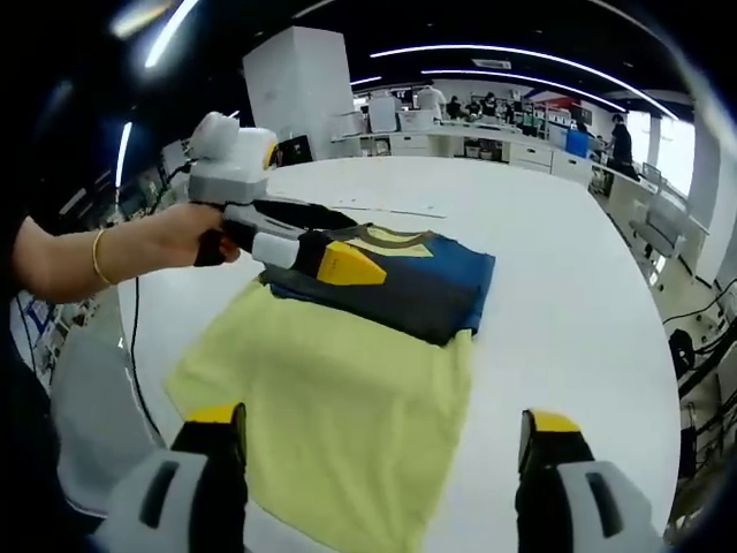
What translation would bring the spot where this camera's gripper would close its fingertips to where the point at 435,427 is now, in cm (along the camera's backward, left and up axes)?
(-5.4, -3.7, -5.7)

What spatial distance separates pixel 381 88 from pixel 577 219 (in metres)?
6.512

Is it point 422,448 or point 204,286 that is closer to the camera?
point 422,448

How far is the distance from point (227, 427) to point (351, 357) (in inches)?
6.98

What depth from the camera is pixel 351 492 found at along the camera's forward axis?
0.480 ft

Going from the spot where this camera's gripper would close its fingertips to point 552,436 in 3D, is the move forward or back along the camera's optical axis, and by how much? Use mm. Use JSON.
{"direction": "back", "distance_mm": 62}

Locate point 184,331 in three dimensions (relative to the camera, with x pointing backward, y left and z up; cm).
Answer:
(-30.8, 32.7, -5.8)

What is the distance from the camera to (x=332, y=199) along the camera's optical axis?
61.6 centimetres

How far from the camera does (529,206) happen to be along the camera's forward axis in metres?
0.481

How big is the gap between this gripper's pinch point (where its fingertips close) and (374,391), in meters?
0.096

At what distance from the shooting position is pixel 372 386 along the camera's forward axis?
0.220 meters

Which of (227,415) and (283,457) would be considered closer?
(227,415)

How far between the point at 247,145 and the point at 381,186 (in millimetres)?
562

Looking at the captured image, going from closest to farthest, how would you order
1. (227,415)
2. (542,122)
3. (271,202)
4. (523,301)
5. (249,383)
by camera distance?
1. (227,415)
2. (271,202)
3. (249,383)
4. (523,301)
5. (542,122)

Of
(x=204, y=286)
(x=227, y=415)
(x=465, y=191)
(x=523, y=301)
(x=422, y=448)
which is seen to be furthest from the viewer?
(x=465, y=191)

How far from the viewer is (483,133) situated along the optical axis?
1890 mm

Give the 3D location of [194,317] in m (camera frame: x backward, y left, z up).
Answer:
(-0.332, 0.323, -0.036)

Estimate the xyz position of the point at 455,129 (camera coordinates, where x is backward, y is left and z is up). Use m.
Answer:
(-2.002, -0.797, 1.745)

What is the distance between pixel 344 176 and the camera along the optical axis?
80.0 cm

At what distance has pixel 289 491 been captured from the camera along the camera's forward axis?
5.76 inches

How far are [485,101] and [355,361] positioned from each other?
242.72 inches

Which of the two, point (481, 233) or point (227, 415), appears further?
point (481, 233)

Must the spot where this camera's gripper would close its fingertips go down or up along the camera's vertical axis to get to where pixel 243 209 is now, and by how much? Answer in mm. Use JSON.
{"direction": "up", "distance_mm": 123}

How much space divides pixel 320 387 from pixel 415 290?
16.2 centimetres

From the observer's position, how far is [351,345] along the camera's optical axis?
0.258 metres

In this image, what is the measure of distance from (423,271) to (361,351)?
5.72 inches

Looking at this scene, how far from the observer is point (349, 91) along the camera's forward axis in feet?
7.674
